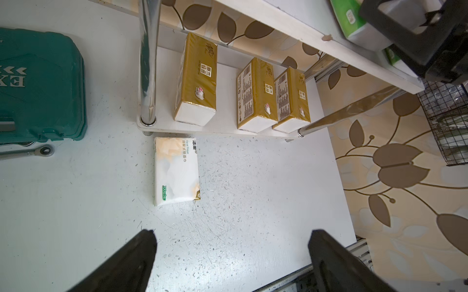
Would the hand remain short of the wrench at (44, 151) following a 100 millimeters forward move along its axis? Yes.
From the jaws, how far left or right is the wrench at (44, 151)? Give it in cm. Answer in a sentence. To be in line with the wrench at (44, 151), the fingertips should slide 34.4 centimeters to the left.
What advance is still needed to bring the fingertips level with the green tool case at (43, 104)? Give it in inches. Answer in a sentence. Only counting the approach direction, the green tool case at (43, 104) is forward of the fingertip plane by 8.2 inches.
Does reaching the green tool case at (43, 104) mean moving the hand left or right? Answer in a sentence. In this image, the green tool case at (43, 104) sits on the gripper's left.
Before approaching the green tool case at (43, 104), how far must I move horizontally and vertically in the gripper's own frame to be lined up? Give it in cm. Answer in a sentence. In the gripper's frame, pointing the fingers straight at the green tool case at (43, 104) calls for a shift of 31.6 centimeters to the left and 2.2 centimeters up.
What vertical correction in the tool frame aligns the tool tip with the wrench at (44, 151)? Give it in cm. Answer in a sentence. The up/down offset of the wrench at (44, 151) from the tool axis, in the gripper's own frame, is 5.6 centimeters down.
